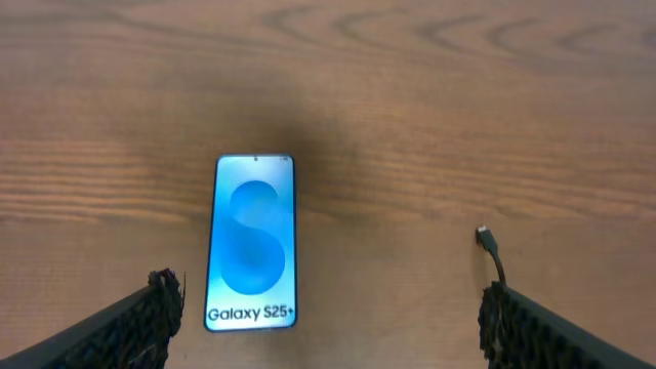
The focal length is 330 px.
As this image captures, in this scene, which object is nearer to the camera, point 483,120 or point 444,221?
point 444,221

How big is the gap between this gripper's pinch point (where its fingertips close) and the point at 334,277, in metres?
0.209

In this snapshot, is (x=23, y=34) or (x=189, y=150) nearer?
(x=189, y=150)

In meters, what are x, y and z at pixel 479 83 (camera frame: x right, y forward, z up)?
(0.181, 0.403, 0.124)

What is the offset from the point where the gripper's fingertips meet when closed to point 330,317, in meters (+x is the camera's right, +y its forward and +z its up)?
(0.001, 0.190, -0.080)

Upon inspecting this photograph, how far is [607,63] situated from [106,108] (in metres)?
0.618

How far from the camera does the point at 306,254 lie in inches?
11.94

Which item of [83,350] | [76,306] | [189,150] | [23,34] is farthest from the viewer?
[23,34]

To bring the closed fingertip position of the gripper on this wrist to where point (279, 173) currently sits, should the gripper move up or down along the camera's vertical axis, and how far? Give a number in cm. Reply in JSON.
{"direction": "up", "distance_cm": 4.5}

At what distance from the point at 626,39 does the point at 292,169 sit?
20.28 inches

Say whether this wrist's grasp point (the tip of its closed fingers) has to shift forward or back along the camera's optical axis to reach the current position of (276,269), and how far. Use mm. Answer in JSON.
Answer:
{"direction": "forward", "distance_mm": 192}

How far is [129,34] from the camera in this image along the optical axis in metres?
0.375

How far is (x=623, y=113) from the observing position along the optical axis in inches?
16.28

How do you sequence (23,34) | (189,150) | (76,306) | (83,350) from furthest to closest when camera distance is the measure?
(23,34) → (189,150) → (76,306) → (83,350)

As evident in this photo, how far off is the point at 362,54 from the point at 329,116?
0.098 meters

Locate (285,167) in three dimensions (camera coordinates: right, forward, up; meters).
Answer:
(-0.043, 0.323, 0.017)

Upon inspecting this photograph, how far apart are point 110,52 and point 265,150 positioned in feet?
0.688

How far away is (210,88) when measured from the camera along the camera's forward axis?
0.359 metres

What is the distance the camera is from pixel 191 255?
0.955 feet

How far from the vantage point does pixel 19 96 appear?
330 millimetres

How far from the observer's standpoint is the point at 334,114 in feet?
1.194

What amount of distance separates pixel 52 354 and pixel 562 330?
0.097 m

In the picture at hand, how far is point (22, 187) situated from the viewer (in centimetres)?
29.7

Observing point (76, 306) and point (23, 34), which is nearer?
point (76, 306)

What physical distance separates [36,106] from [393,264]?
15.10 inches

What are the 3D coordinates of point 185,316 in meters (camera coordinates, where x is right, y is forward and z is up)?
(-0.120, 0.272, -0.108)

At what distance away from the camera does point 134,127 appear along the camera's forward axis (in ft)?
1.088
